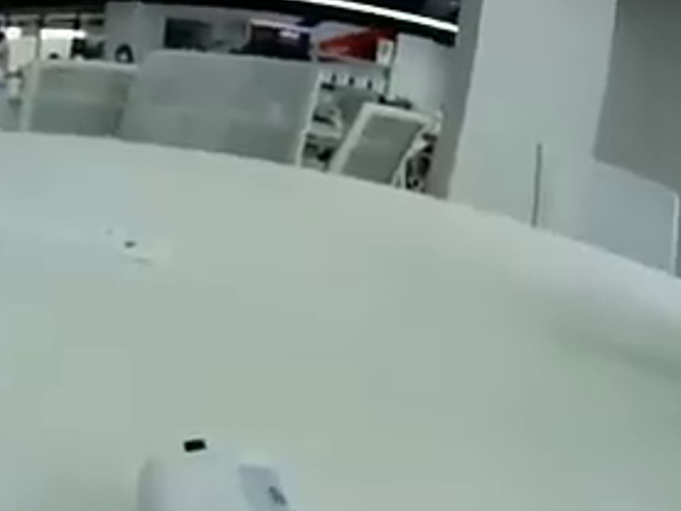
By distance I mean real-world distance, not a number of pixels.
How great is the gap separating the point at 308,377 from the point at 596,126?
2.245 metres

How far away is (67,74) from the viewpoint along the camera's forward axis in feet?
4.970

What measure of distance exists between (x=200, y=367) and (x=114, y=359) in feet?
0.136

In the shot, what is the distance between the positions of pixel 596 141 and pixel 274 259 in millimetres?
2116

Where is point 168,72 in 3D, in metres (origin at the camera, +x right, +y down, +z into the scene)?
(-0.352, -0.407, 1.046)

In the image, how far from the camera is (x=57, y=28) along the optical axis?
4.029 metres

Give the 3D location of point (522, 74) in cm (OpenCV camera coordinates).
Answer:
(79.8, -77.5, 205.8)

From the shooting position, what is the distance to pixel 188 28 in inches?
169.46

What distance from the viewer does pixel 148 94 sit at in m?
1.059

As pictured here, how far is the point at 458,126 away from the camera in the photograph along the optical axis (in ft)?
7.359

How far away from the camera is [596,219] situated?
3.262ft

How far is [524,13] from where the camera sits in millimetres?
1976

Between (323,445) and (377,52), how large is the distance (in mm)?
4666

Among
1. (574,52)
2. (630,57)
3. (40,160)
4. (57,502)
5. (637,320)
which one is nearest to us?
(57,502)

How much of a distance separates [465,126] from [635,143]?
45.19 inches

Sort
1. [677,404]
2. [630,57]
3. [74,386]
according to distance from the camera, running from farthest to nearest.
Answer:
[630,57], [677,404], [74,386]

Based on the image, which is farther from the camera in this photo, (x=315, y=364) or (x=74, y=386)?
(x=315, y=364)

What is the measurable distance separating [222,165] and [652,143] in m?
2.423

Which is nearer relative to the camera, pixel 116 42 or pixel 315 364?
pixel 315 364

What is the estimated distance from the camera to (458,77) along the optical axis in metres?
2.293

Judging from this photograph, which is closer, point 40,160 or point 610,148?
point 40,160

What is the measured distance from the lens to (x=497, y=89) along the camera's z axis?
2095 mm

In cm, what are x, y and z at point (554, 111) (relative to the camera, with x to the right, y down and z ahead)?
(93.9, -63.1, 208.0)
